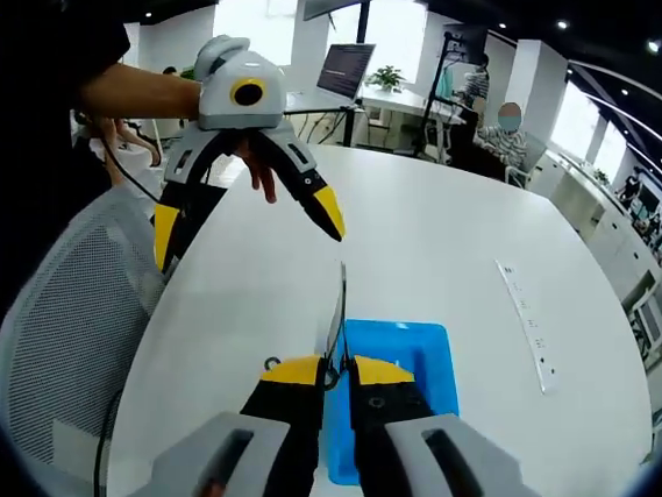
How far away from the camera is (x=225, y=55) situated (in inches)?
6.28

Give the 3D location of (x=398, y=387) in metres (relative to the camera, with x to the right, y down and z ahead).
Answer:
(0.024, 0.050, 0.076)

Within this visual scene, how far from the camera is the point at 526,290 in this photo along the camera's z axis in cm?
36.4

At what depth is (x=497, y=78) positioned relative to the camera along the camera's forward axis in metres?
2.59

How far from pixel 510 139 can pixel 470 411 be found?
86.43 inches

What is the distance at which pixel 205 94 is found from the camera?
0.16m

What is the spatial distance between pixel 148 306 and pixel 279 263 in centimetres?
22.0

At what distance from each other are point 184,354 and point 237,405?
0.09 meters

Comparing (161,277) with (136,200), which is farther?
(161,277)

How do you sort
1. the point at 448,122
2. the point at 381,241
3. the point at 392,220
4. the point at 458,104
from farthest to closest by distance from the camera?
1. the point at 448,122
2. the point at 458,104
3. the point at 392,220
4. the point at 381,241

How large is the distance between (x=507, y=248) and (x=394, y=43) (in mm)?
4111

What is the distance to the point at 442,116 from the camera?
175.2 cm

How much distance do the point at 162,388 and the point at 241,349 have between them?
0.12 meters

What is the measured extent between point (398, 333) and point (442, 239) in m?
0.27

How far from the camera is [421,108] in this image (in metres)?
1.76

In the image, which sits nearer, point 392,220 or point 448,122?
point 392,220

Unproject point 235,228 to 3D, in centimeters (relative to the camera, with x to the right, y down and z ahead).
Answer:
(-16.8, -3.5, 41.0)

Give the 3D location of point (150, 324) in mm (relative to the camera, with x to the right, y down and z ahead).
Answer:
(-245, 102, 257)

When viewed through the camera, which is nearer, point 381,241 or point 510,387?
point 510,387

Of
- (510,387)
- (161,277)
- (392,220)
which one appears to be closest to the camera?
(510,387)

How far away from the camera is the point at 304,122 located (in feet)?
10.53

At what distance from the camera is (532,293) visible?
35.8 centimetres

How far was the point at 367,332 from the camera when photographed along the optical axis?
252 millimetres
